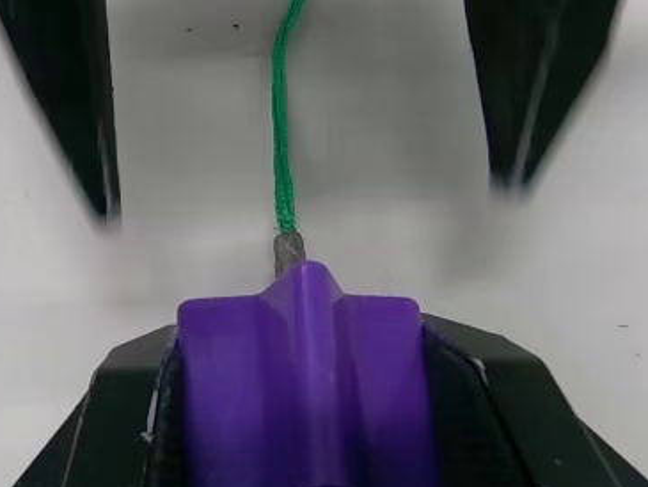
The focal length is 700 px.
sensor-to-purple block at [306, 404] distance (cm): 7.7
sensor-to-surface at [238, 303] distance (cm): 8.8
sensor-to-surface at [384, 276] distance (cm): 11.7
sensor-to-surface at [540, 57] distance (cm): 9.0
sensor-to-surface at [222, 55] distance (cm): 13.3
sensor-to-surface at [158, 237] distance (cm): 11.4
